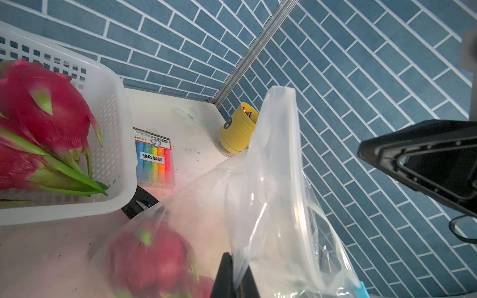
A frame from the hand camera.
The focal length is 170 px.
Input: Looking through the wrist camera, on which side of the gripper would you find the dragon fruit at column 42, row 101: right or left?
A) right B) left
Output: B)
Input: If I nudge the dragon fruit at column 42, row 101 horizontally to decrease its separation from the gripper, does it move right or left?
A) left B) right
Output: B)
